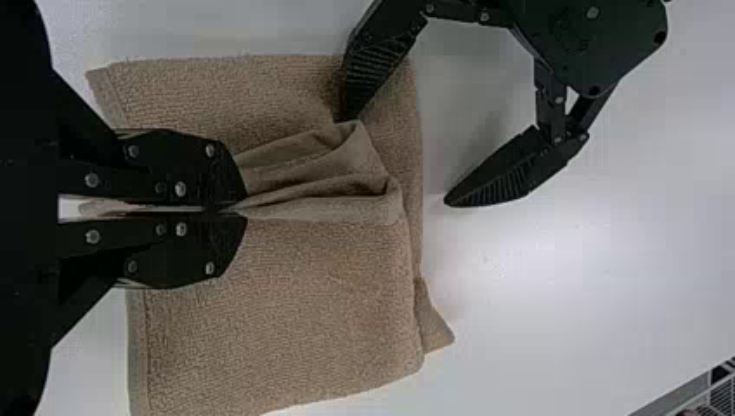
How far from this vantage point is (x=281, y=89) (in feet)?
0.697

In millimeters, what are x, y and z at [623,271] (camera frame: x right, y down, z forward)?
(233, 61, 349)

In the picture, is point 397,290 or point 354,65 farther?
point 397,290

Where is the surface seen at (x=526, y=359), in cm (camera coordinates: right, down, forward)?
(14.4, 14.5, 35.3)

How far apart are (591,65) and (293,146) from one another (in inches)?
6.34

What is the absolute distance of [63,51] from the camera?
0.192 m

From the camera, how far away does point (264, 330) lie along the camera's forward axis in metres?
0.231

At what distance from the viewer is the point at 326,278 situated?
0.239 meters

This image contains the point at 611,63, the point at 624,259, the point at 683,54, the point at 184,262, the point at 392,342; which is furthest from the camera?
the point at 624,259

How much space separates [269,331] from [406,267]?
95 mm

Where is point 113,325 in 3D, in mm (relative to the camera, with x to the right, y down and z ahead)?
(-171, 78, 245)

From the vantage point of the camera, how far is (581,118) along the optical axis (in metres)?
0.219

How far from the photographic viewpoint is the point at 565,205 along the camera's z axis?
307 mm

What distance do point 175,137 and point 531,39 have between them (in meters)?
0.165

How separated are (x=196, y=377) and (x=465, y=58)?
258mm

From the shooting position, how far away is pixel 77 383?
251 mm

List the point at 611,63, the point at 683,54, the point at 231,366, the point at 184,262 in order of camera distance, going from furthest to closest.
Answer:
the point at 683,54, the point at 231,366, the point at 611,63, the point at 184,262

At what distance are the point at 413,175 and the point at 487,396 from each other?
242 millimetres

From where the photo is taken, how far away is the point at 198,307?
21.6cm

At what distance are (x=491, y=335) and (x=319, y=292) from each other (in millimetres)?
177

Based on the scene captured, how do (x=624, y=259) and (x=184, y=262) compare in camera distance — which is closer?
(x=184, y=262)

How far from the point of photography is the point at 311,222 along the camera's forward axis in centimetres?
22.7

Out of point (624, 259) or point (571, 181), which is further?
point (624, 259)
